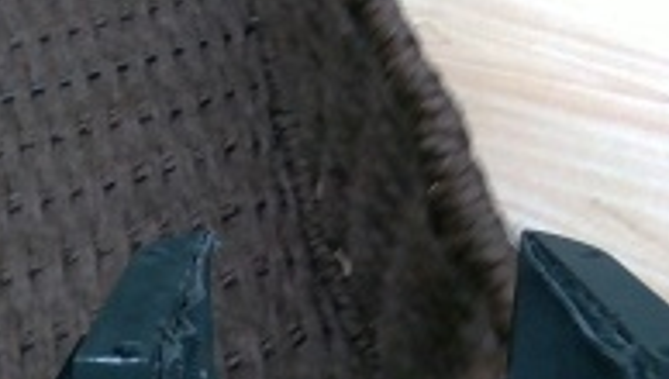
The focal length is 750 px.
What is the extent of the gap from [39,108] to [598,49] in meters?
0.214

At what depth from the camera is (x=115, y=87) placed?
0.270 metres

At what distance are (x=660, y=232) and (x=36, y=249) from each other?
0.207 m

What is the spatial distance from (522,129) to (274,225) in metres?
0.106

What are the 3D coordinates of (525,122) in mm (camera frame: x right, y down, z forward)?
(72, -25, 289)

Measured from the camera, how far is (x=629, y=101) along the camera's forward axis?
0.296m

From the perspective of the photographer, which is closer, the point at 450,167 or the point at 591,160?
the point at 450,167

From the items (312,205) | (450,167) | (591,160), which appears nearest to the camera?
(450,167)

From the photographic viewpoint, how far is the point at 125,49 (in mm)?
279

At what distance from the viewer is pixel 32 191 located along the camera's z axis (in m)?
0.222

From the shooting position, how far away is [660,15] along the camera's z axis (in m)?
0.320

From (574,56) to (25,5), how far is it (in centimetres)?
21.5

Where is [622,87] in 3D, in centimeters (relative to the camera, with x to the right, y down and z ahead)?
(11.1, -3.9, 29.9)

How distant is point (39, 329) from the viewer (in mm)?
203

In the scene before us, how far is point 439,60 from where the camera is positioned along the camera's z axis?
302 mm

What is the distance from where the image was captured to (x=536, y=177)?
0.905 feet

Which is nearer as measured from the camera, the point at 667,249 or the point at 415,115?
the point at 415,115

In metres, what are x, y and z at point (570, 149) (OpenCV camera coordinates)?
(0.087, -0.014, 0.283)

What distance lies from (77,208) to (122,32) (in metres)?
0.091

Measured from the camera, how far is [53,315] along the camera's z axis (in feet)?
0.673

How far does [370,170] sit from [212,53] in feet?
0.334

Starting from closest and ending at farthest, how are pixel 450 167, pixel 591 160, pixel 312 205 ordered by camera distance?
pixel 450 167 < pixel 312 205 < pixel 591 160
